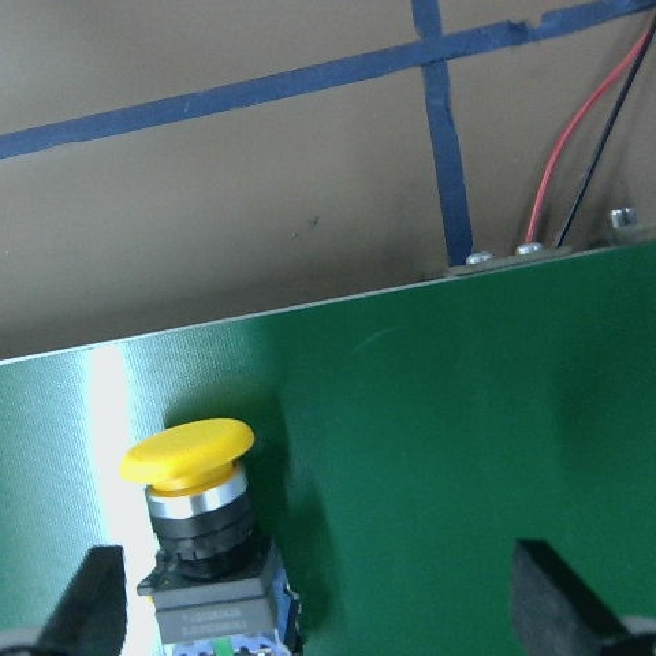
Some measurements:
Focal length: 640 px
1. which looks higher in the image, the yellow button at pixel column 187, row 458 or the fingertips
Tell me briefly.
The yellow button at pixel column 187, row 458 is higher in the image.
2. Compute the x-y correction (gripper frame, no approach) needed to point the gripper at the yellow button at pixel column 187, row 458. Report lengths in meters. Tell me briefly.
Shift 0.034 m left and 0.020 m up.
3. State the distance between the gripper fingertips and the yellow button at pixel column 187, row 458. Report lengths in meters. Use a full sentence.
The Euclidean distance from the gripper fingertips to the yellow button at pixel column 187, row 458 is 0.043 m.
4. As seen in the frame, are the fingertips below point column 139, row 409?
Yes.
